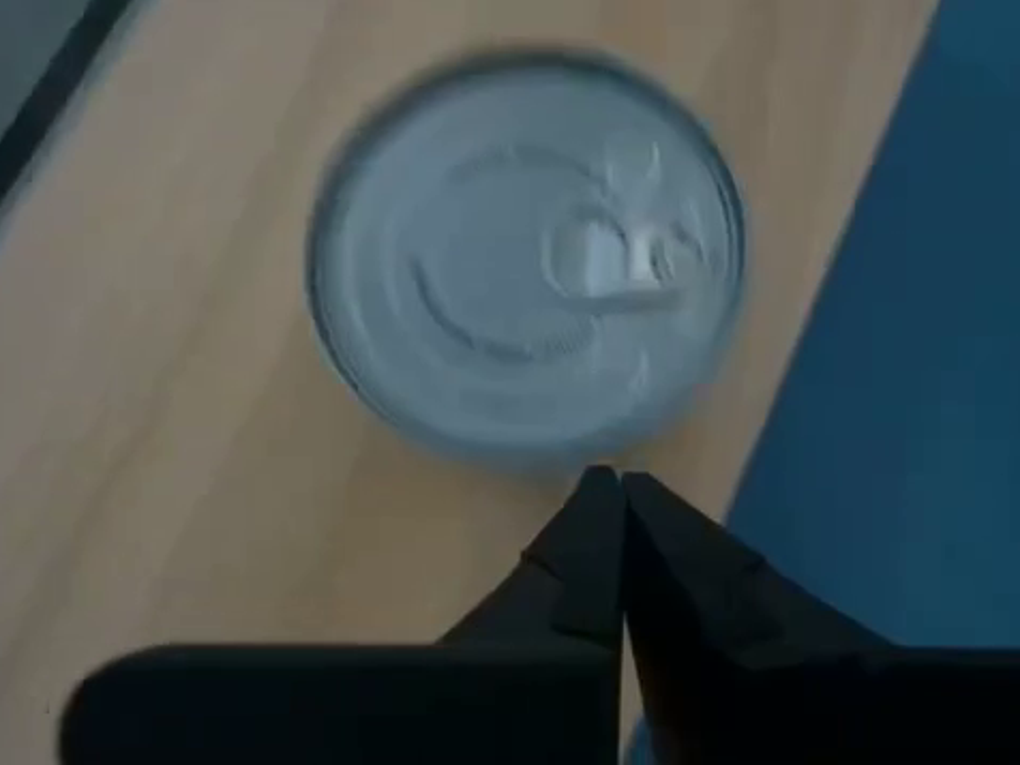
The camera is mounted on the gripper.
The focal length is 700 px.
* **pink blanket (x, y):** No pink blanket in view
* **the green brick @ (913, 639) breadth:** No green brick in view
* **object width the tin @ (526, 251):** 8 cm
